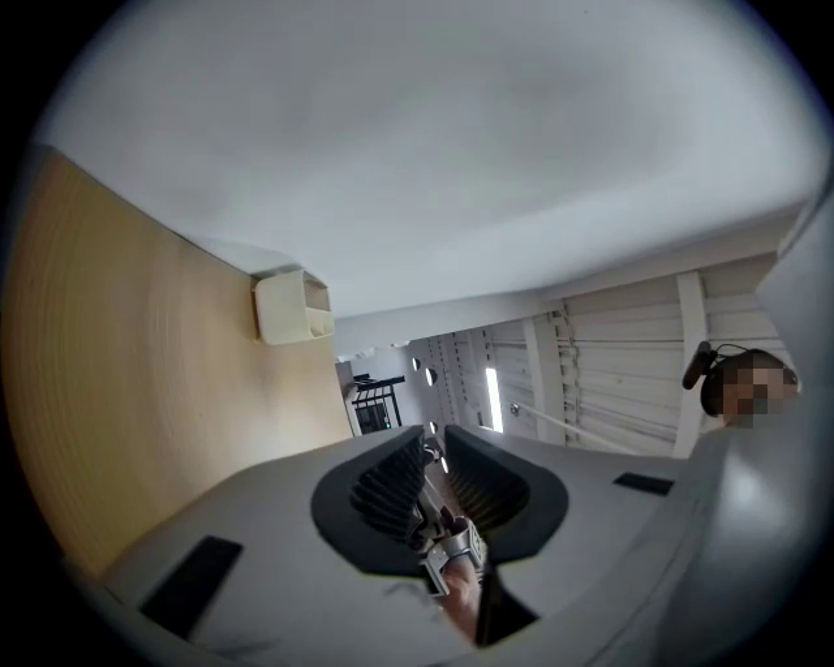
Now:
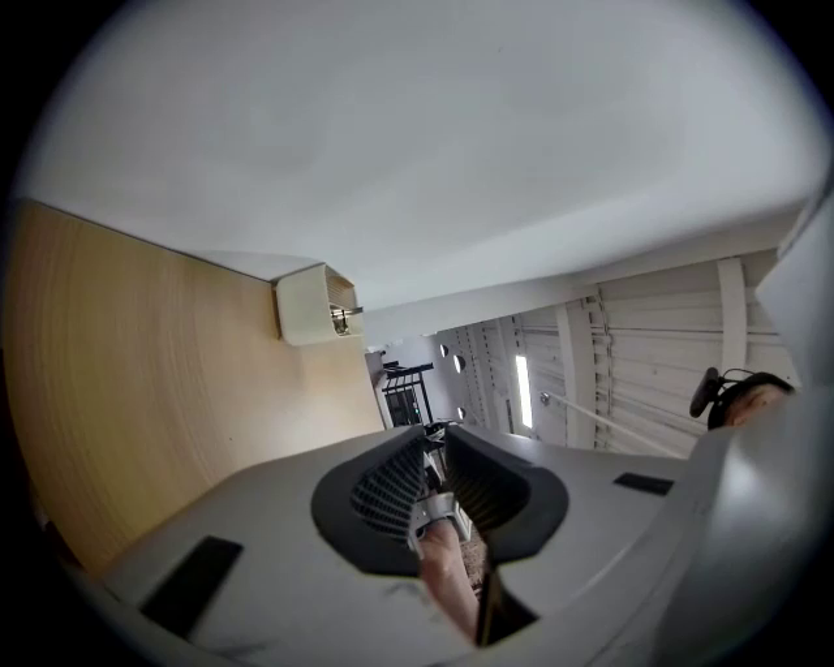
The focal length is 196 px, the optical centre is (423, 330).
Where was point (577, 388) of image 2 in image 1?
[546, 399]
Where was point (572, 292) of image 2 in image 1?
[540, 306]
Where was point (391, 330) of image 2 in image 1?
[363, 338]
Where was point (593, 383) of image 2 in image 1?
[561, 394]
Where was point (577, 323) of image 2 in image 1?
[544, 337]
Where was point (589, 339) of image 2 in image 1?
[556, 351]
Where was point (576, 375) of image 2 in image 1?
[543, 385]
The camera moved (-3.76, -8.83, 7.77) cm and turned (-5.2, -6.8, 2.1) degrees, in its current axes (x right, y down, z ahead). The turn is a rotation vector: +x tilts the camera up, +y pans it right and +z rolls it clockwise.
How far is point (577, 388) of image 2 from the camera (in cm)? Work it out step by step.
Same point in image 1: (546, 399)
Lens distortion: too large to triangulate
Depth: about 165.0 cm
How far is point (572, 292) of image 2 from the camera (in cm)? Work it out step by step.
Same point in image 1: (540, 306)
Lens distortion: too large to triangulate
Depth: about 136.4 cm
